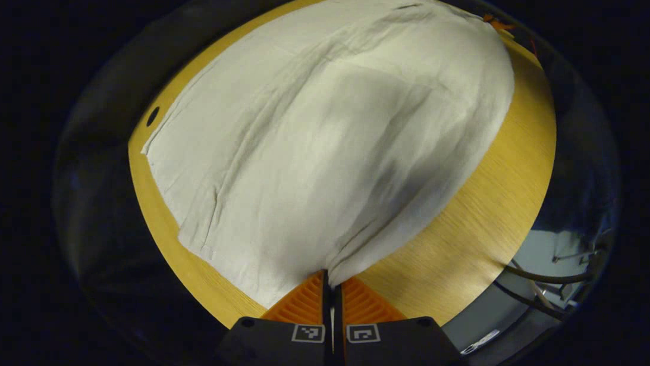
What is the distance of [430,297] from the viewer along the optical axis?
0.332 ft

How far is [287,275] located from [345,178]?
0.304 ft

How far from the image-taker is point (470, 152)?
9.8 centimetres

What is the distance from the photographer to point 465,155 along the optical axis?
0.098 metres

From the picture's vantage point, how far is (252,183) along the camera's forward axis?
13.7 cm

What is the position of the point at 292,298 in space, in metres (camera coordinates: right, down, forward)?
(-0.020, 0.073, 0.087)

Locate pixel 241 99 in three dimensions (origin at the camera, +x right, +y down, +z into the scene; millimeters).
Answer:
(-77, -88, 148)

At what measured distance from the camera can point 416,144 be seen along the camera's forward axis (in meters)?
0.106

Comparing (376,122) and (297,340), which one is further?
(376,122)

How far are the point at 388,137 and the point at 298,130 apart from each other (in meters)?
0.060

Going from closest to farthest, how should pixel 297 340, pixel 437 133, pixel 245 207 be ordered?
pixel 297 340 < pixel 437 133 < pixel 245 207

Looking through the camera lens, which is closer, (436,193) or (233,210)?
(436,193)

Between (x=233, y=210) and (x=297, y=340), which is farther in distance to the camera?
(x=233, y=210)

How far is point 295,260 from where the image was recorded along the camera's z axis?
0.412 ft

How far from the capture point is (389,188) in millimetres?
111

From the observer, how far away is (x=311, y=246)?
0.122 meters

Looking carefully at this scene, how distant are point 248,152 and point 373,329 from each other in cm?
15.0

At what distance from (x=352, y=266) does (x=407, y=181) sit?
0.071 meters

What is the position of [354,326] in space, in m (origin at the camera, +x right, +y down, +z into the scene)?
(0.011, 0.067, 0.057)

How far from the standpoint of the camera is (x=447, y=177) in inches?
4.03

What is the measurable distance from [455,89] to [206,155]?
21.9 centimetres

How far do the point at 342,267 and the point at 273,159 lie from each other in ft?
0.318

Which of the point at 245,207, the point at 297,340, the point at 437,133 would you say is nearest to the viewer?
the point at 297,340
